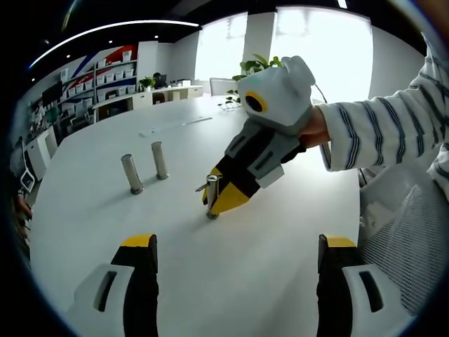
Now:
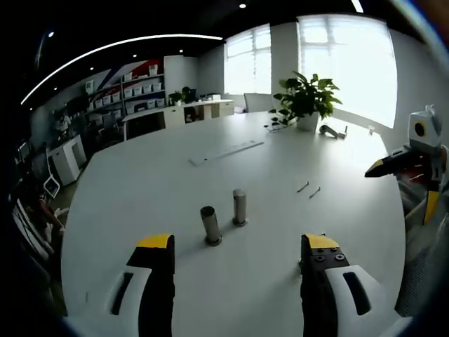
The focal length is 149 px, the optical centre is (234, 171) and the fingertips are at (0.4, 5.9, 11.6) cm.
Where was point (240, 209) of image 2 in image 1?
[159, 162]
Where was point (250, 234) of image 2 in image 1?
[170, 185]
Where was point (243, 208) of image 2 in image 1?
[161, 159]
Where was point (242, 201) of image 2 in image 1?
[158, 152]
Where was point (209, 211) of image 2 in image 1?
[127, 157]
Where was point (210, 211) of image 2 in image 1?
[128, 157]
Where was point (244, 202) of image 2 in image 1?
[160, 153]
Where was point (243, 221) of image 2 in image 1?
[163, 175]
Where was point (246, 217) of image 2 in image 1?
[167, 172]
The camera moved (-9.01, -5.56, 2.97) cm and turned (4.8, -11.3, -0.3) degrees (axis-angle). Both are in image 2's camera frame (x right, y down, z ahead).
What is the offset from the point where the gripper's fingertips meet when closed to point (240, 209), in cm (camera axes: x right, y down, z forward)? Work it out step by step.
Same point in image 1: (159, 162)
Lens distortion: too large to triangulate
Depth: about 21.8 cm
Right of the camera = (x - centre x) * depth / focal length = (240 - 234) * 21.8 / 149 = 0.9 cm
Down from the camera = (y - centre y) * depth / focal length = (209 - 171) * 21.8 / 149 = 5.6 cm
From the fingertips = (right, down, depth) - fingertips = (0.9, 5.6, 21.8) - (0.4, 5.9, 11.6) = (0.5, -0.3, 10.2) cm
If I closed now, would that point be between the fingertips? no
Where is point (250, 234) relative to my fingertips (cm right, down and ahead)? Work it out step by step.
Same point in image 1: (170, 185)
Lens distortion: too large to triangulate
Depth: about 22.1 cm
Right of the camera: about 2.6 cm
Down from the camera: about 10.0 cm
From the fingertips = (right, down, depth) - fingertips = (2.6, 10.0, 22.1) - (0.4, 5.9, 11.6) = (2.2, 4.1, 10.5) cm
If I closed now, would that point be between the fingertips? no
